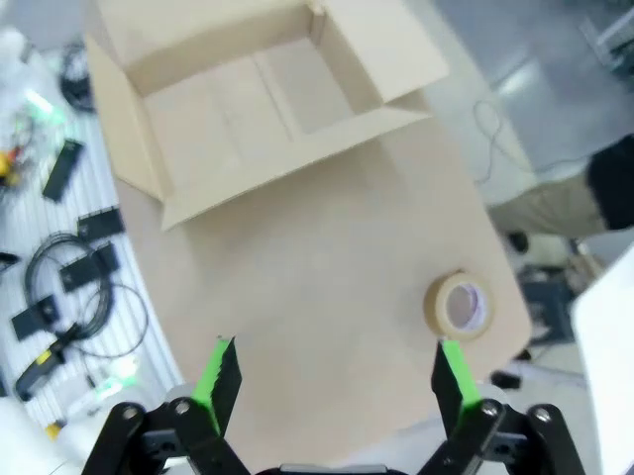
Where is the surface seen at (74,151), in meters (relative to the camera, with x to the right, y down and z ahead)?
(-0.556, -0.217, 0.674)

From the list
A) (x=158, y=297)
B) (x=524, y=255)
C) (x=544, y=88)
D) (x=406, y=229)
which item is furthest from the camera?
(x=544, y=88)

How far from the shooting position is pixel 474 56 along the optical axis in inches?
68.41

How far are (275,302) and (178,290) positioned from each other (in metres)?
0.156

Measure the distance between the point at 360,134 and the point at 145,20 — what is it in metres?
0.383

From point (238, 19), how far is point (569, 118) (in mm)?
2182

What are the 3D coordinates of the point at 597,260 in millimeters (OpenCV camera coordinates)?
(1120, 56, 1129)

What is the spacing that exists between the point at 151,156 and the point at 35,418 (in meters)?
0.678

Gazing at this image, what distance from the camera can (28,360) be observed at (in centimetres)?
59.9

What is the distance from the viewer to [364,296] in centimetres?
57.3

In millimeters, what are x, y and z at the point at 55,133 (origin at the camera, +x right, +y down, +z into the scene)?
(-637, -277, 681)

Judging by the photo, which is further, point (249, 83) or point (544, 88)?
point (544, 88)

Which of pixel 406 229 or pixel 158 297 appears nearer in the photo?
pixel 158 297

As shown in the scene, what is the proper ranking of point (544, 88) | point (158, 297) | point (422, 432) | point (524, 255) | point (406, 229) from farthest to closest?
point (544, 88), point (524, 255), point (422, 432), point (406, 229), point (158, 297)

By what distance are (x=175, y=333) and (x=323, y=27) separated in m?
0.575

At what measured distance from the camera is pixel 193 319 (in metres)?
0.534

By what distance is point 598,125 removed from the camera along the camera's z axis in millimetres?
1810

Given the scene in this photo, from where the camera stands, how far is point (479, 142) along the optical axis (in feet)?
5.433

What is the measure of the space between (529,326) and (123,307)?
809mm

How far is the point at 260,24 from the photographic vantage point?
0.538 m

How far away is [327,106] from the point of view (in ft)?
2.005

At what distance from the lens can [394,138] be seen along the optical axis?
2.028ft

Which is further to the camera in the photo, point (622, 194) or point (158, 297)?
point (622, 194)
